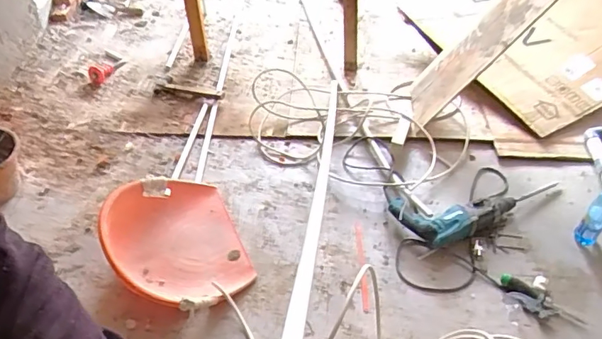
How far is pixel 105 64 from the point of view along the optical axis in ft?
7.39

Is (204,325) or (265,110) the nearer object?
(204,325)

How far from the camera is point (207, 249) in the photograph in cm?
150.6

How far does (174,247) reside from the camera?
1.49 meters

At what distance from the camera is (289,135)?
74.65 inches

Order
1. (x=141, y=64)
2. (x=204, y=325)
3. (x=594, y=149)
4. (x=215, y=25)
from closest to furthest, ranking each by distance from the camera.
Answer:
(x=204, y=325)
(x=594, y=149)
(x=141, y=64)
(x=215, y=25)

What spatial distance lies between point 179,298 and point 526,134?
1374 millimetres

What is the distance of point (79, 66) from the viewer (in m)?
2.28

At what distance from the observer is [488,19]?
73.45 inches

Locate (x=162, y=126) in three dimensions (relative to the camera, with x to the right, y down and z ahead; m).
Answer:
(-0.538, -0.167, 1.954)

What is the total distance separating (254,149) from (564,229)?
3.511 ft

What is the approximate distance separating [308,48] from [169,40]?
2.497 ft

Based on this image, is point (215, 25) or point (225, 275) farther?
point (215, 25)

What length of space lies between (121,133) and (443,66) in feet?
4.16

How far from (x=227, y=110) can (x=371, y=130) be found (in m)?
0.57

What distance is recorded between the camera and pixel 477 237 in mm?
1563

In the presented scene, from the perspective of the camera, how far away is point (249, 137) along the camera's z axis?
1883mm

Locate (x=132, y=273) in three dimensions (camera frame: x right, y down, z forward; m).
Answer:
(-0.472, 0.290, 1.404)

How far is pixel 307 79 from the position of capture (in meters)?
2.16

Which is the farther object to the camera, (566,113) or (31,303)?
(566,113)

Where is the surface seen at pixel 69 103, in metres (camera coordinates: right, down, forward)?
(-0.949, -0.268, 2.053)

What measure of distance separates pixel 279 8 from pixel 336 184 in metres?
1.36

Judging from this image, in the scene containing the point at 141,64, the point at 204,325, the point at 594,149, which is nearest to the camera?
the point at 204,325
